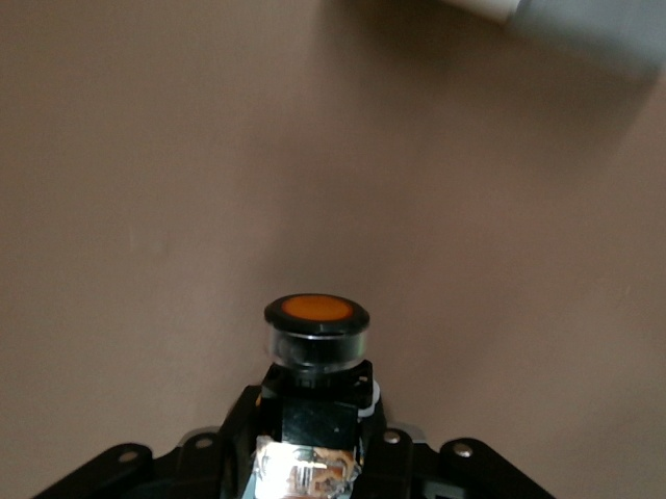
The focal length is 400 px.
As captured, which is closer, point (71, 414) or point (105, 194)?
point (105, 194)

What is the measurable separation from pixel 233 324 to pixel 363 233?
0.143 meters

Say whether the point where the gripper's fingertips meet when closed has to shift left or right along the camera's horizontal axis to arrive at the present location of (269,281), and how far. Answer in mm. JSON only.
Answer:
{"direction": "left", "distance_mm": 47}

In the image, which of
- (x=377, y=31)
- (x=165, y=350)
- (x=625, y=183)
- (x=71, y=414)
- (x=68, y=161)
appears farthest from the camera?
(x=71, y=414)

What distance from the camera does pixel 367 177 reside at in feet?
1.029

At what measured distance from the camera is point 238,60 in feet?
0.900

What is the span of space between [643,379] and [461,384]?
0.651ft

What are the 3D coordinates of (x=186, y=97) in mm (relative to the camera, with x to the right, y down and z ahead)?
(-105, -110, 282)

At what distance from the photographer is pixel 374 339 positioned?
378mm

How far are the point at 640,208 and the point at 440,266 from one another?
0.575ft

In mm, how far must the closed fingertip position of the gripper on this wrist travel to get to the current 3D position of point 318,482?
36

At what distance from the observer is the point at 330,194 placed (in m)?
0.318

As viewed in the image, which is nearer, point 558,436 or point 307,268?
point 307,268

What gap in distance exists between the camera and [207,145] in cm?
29.6

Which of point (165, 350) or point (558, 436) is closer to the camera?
point (165, 350)

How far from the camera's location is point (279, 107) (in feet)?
0.946

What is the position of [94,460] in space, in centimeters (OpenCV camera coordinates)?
(-6.5, 5.6, 10.8)

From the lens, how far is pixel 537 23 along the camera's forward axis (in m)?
0.147

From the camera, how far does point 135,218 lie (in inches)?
12.42

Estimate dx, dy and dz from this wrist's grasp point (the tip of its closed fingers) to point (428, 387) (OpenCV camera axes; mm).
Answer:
(103, 73, 243)

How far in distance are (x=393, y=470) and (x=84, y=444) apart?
43.8cm

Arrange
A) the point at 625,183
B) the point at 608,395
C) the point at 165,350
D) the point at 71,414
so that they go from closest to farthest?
1. the point at 625,183
2. the point at 165,350
3. the point at 71,414
4. the point at 608,395

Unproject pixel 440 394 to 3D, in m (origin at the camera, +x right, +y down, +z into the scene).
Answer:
(0.107, 0.144, 0.412)

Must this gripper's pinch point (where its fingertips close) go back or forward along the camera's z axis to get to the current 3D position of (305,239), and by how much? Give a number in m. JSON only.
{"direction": "forward", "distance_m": 0.168}

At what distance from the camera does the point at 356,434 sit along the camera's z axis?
5.16 inches

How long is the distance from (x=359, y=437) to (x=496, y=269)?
265 millimetres

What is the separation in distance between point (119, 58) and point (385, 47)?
18.1 cm
